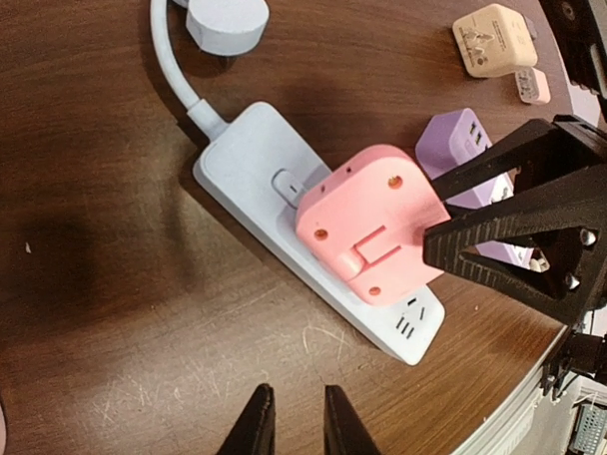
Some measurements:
> If image x increased to the left instead, would the x of the plug @ [229, 15] minus the x of the purple power strip @ [454, 138] be positive or negative? Answer in JSON.
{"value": "positive"}
> Which sits closer to the frame's right border: the beige adapter @ [494, 41] or the plug @ [229, 15]? Answer in JSON.
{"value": "the beige adapter"}
